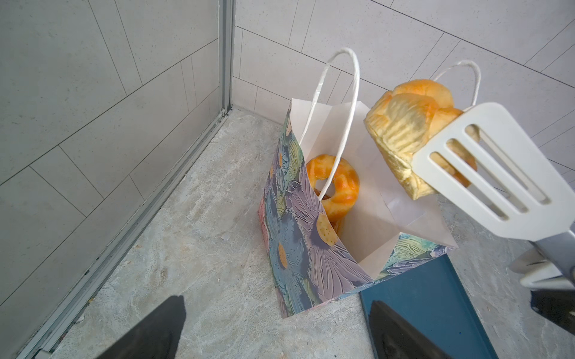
Operator: Depth reading at the flat dark teal tray at x=429, y=310?
Robot: 422 mm
Operator: Not the pixel distance, the real one: how far is the golden croissant-like fake bread at x=401, y=124 from the paper bag at x=299, y=248?
Robot: 169 mm
Operator: how far away is the golden croissant-like fake bread at x=401, y=124 from the camera in this shot
Robot: 157 mm
Operator: Along the viewing direction, how far away is the paper bag at x=299, y=248?
Robot: 255 mm
Operator: What's the distance to the spot at pixel x=303, y=254 from the camera position?
Robot: 244 mm
Operator: Now find how far the flat dark teal tray at x=429, y=310 is from the spot at pixel x=500, y=264.
Robot: 328 mm
